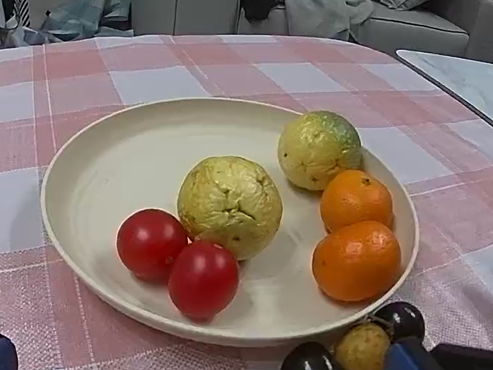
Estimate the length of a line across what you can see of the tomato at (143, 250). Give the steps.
Real size ≈ 3.0 cm
Endpoints: (131, 272), (167, 213)
Size in the image = √((167 - 131)² + (272 - 213)²) = 69 px
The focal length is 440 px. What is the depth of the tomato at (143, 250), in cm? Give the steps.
Depth = focal length · real size / size in the image = 440 · 3.0 / 69 = 19.1 cm
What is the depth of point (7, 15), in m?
1.461
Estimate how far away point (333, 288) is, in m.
0.183
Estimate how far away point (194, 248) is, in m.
0.177
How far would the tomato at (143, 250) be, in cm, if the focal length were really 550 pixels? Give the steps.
Depth = focal length · real size / size in the image = 550 · 3.0 / 69 = 23.9 cm
